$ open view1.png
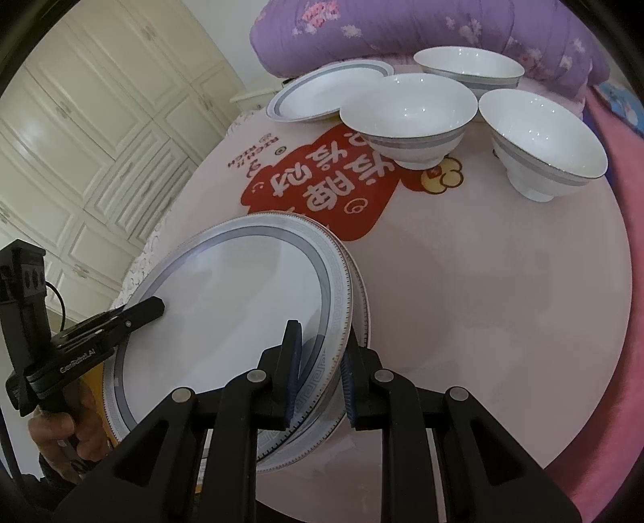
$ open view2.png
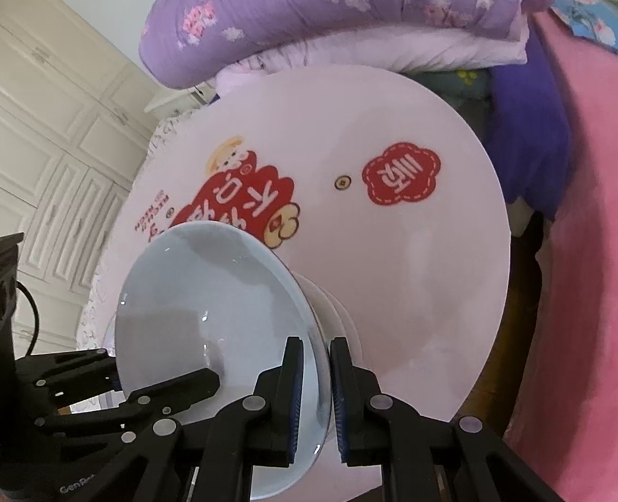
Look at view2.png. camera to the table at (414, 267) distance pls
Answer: 8.4 in
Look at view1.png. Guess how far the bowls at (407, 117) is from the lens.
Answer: 7.5 in
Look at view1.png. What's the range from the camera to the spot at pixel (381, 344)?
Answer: 5.9 in
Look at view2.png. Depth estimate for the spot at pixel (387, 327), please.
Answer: 8.1 in
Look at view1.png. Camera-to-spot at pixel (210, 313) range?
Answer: 6.9 in
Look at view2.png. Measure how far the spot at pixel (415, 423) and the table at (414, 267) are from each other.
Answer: 6.4 in
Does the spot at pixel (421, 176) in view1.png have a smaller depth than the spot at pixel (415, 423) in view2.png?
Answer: no
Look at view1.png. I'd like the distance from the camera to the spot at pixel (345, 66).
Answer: 12.7 in
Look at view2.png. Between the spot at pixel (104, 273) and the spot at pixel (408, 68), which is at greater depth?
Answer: the spot at pixel (408, 68)
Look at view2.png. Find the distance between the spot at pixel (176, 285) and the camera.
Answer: 6.1 in
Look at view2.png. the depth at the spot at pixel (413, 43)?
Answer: 18.4 in
